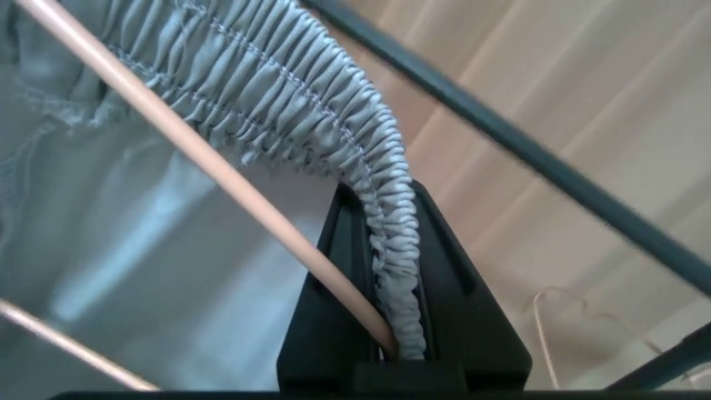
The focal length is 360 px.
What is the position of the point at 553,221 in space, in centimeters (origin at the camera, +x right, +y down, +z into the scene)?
(28.7, 2.9, 51.3)

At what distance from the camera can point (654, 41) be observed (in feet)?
1.296

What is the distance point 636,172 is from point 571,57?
172 mm

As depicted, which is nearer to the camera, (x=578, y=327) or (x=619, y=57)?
(x=619, y=57)

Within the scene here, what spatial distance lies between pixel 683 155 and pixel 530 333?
1.112ft

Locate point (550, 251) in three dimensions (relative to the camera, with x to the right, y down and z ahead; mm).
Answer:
(293, 74, 532)

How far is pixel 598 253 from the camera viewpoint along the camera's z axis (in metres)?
0.510

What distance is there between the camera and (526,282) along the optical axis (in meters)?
0.564

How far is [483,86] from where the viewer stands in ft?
1.565

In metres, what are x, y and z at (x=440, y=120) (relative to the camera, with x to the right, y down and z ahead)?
(0.124, -0.115, 0.514)

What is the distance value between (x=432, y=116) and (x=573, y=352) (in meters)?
0.457

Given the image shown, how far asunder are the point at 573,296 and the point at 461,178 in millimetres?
251

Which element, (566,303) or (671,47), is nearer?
(671,47)

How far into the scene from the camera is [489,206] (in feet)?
1.756

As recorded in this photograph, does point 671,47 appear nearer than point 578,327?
Yes

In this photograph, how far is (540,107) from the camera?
1.519 feet

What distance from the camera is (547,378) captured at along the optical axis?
63.9cm

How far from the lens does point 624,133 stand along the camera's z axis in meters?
0.443

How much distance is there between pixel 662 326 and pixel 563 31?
45.6 cm

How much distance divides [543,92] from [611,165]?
13.0 cm

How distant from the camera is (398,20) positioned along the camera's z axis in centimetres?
48.1
